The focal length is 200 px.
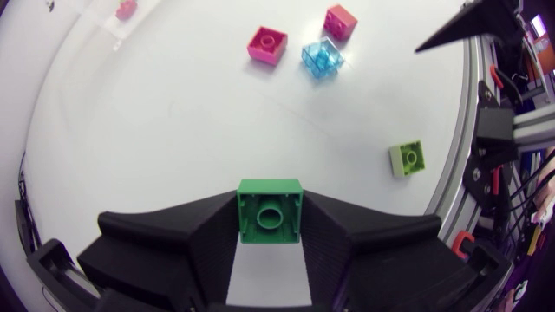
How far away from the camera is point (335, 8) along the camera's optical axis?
17.1 cm

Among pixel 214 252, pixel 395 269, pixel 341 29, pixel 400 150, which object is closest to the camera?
pixel 395 269

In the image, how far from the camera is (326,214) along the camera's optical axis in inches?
2.43

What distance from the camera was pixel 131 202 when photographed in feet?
0.623

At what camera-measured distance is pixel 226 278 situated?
0.070 metres

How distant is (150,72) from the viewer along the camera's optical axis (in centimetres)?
20.9

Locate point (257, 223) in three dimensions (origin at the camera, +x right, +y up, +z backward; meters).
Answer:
(-0.006, -0.044, -0.099)

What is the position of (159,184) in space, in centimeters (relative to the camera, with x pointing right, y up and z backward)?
(-12.1, -4.7, -19.0)

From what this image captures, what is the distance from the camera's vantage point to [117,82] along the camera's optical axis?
0.700 feet

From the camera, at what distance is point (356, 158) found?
0.591 feet

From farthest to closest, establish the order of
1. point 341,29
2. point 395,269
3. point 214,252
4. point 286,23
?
point 286,23 > point 341,29 > point 214,252 > point 395,269

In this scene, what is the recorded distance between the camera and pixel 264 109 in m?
0.192

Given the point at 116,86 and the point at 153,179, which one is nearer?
the point at 153,179

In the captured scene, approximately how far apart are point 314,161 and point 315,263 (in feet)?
0.397

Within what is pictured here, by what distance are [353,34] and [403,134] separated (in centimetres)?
13.2

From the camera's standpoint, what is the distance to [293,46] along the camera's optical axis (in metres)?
0.200

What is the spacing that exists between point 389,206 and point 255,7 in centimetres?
28.5

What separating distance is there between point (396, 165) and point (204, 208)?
7.03 inches

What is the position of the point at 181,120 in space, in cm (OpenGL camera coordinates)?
(-9.5, 2.2, -19.7)

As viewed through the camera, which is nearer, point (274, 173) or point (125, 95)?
point (274, 173)

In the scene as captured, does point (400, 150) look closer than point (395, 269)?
No

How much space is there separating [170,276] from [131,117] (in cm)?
23.5

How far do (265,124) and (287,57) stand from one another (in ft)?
0.255
